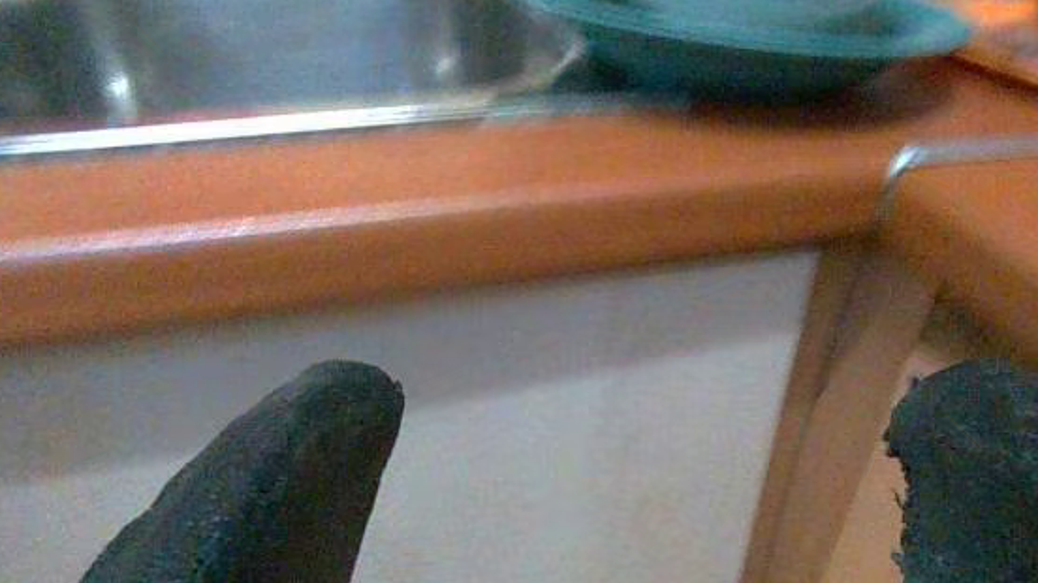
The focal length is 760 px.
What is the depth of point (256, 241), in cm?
24.0
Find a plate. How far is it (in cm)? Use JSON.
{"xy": [660, 49], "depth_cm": 31.1}
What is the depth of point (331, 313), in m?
0.278
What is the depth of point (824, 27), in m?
0.335
